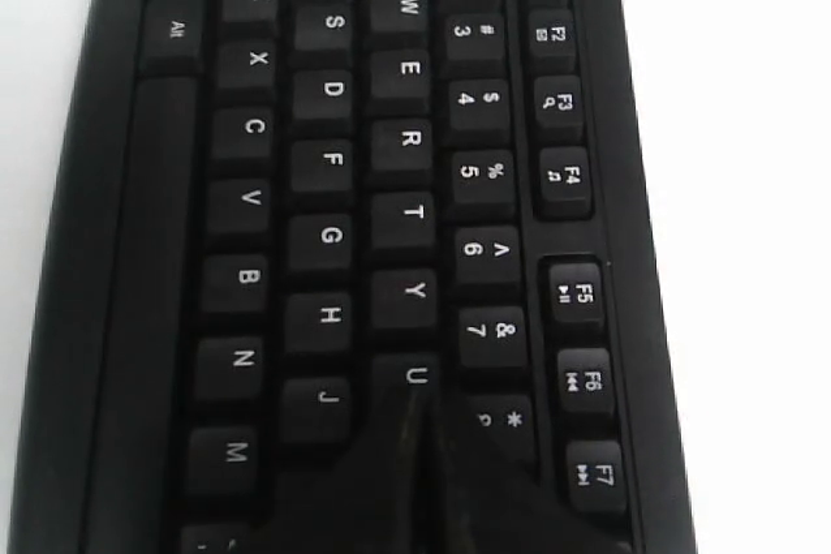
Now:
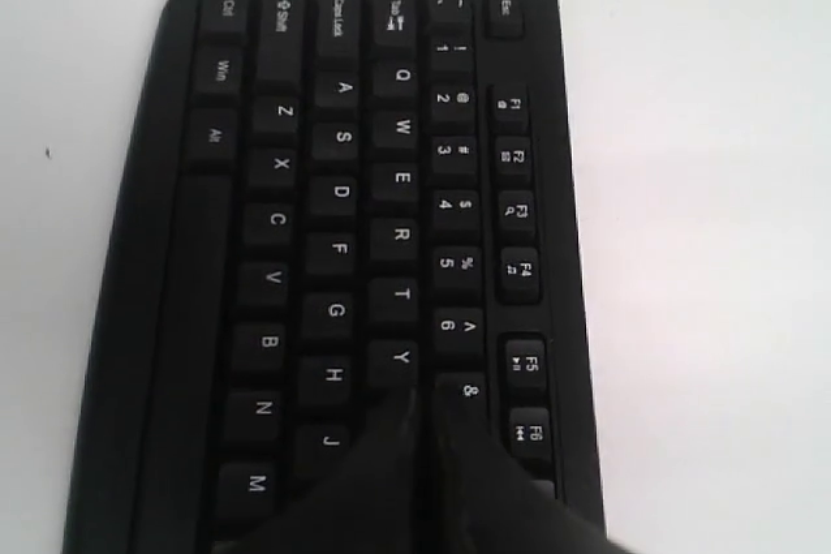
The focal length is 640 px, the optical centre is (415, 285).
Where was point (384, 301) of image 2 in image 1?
[391, 222]
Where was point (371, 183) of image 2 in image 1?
[370, 77]
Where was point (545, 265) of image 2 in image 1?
[597, 169]
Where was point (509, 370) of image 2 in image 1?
[555, 303]
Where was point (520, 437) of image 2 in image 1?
[572, 386]
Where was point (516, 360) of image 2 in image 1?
[563, 289]
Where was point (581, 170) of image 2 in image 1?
[636, 59]
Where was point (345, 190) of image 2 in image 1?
[338, 87]
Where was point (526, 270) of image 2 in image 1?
[573, 176]
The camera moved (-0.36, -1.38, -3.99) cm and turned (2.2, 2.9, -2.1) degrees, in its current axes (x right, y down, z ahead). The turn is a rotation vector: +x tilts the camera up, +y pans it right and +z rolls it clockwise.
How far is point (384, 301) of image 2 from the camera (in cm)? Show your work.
Same point in image 1: (391, 222)
Lens distortion: small
Corrected for the turn = (391, 222) rotated by (-2.2, -2.9, 2.1) degrees = (360, 245)
Shift in y = 245 − 301 = -56 px
Pixels from centre = 245 − 285 = -40 px
Depth = (focal length × move down − pixels from centre × move ahead) ÷ shift = (640 × (-1.38) − (-40) × (-3.99)) ÷ (-56) = (-883.2 − 159.6) ÷ (-56) = -1042.8 ÷ (-56) = 18.6 cm
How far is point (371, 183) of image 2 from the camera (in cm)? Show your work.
Same point in image 1: (370, 77)
Lens distortion: small
Corrected for the turn = (370, 77) rotated by (-2.2, -2.9, 2.1) degrees = (345, 101)
Shift in y = 101 − 183 = -82 px
Pixels from centre = 101 − 285 = -184 px
Depth = (focal length × move down − pixels from centre × move ahead) ÷ shift = (640 × (-1.38) − (-184) × (-3.99)) ÷ (-82) = (-883.2 − 734.16) ÷ (-82) = -1617.36 ÷ (-82) = 19.7 cm
